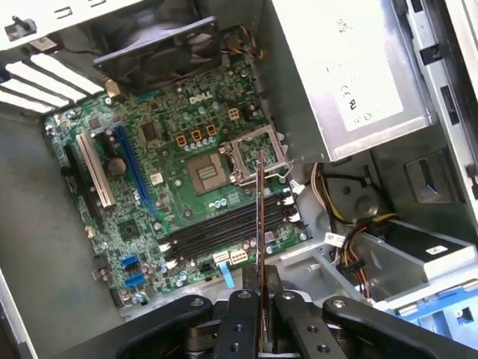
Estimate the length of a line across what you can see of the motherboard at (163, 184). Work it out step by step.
Actual size ~ 24.7 cm
Edge pixels: (79, 213), (283, 145)
Size in the image = sqrt((283 - 79)**2 + (213 - 145)**2) = 215 px
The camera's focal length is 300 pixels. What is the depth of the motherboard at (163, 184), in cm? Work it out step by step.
Distance = focal length * actual size / size in the image = 300 * 24.7 / 215 = 34.5 cm
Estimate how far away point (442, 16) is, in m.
0.190
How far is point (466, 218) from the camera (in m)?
0.211
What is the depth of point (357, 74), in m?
0.203
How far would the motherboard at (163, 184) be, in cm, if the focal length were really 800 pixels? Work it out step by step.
Distance = focal length * actual size / size in the image = 800 * 24.7 / 215 = 91.9 cm
